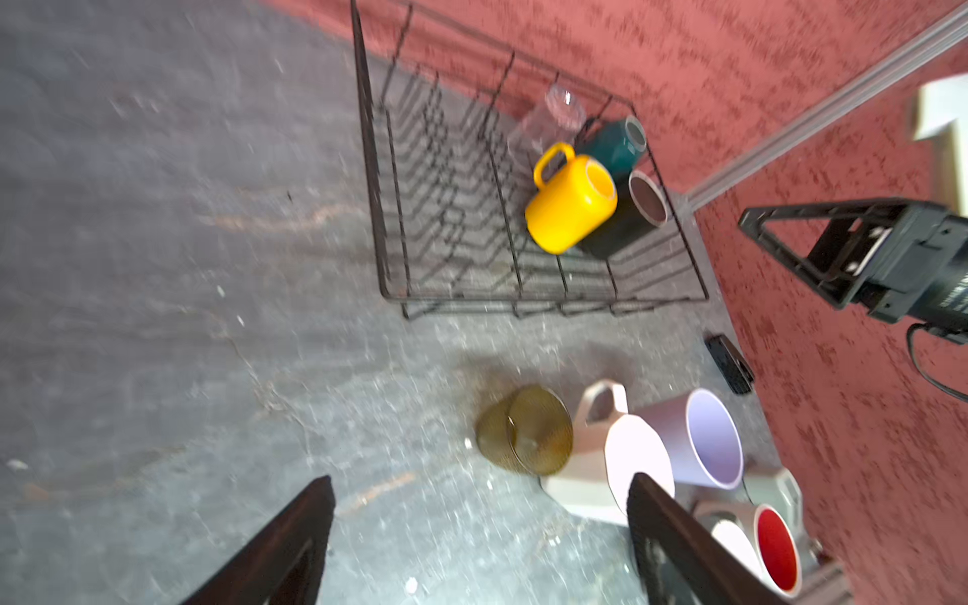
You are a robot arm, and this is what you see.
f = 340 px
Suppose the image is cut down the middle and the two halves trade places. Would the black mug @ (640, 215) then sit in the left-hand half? yes
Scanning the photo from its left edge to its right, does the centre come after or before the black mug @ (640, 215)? before
